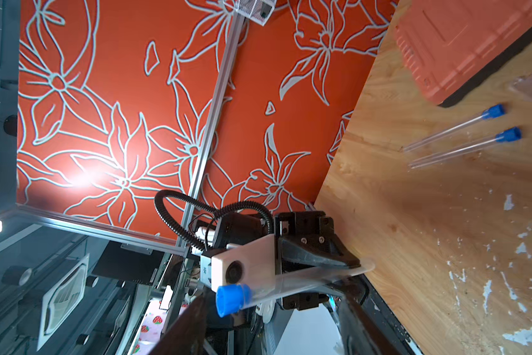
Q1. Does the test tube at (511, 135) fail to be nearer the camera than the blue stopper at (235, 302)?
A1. Yes.

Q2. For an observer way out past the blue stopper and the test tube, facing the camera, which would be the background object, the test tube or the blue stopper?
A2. The blue stopper.

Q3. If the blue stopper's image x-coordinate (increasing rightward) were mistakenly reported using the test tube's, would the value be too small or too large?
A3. Too large.

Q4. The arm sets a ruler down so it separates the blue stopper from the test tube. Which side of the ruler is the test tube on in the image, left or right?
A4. Right.

